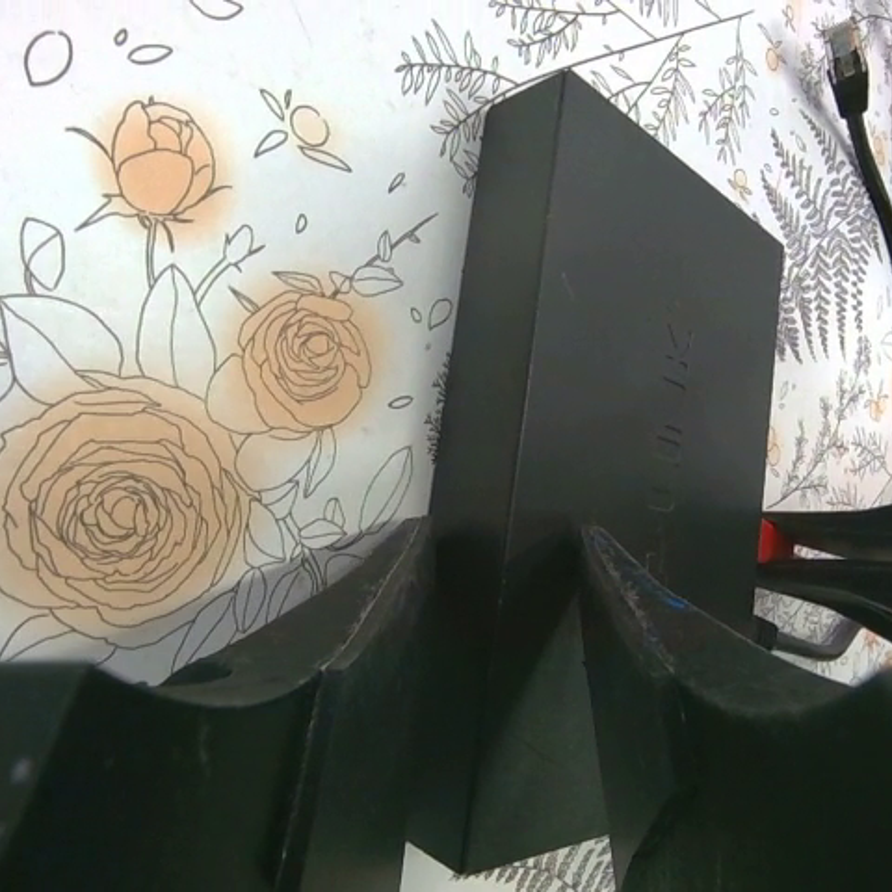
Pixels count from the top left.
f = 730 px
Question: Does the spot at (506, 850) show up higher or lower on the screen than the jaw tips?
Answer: lower

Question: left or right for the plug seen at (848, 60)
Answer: right

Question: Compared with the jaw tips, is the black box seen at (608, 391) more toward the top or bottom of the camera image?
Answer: top

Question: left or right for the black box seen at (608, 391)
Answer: right

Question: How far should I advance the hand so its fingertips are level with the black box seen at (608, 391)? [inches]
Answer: ~1.1 inches

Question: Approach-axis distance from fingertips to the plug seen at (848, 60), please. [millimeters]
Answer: ~205 millimeters

